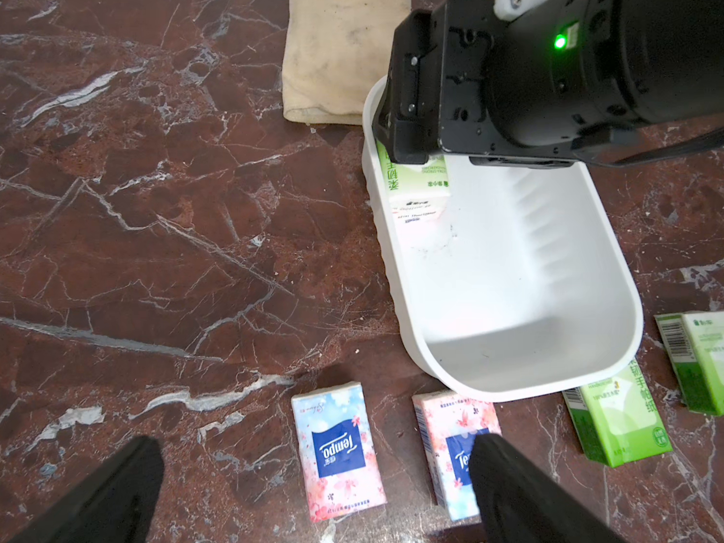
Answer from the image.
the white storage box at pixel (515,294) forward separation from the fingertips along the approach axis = 18.4 cm
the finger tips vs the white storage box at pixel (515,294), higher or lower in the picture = Lower
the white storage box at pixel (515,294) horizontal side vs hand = Right
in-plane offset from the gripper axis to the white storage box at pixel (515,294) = Right by 17.8 cm, down by 6.1 cm
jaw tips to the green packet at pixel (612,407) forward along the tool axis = 10.8 cm
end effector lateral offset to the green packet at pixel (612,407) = Right by 22.1 cm
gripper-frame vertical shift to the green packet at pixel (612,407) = Down by 10.6 cm
